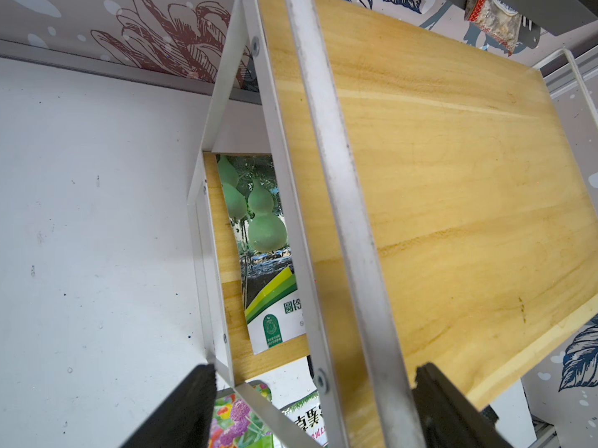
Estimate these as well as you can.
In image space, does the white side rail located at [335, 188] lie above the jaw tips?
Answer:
yes
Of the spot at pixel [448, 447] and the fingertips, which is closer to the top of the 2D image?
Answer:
the fingertips
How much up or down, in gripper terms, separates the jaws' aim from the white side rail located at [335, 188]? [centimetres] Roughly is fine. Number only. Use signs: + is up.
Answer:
6
